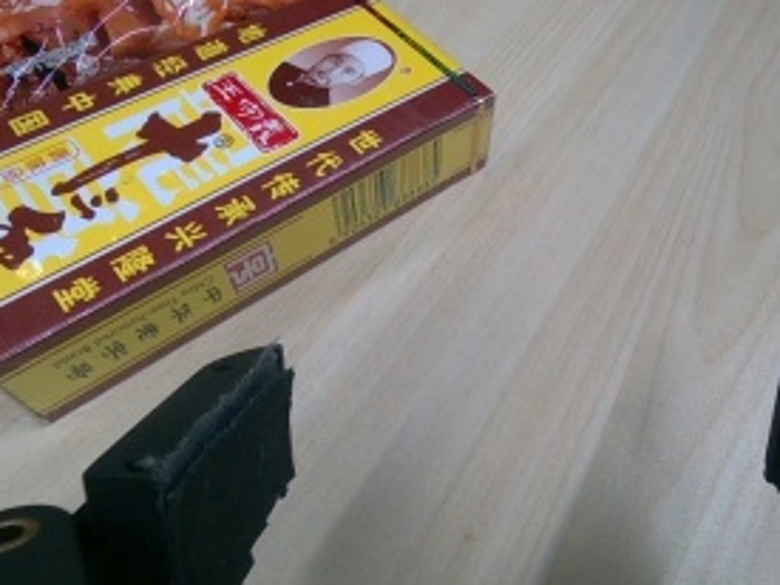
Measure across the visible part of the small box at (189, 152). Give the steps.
Actual size ≈ 6.2 cm
Endpoints: (139, 64), (267, 288)
Apparent size = sqrt((267 - 139)^2 + (288 - 64)^2) = 258 px
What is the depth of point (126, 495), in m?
0.060
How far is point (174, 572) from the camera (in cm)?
6.2
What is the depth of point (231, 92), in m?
0.142
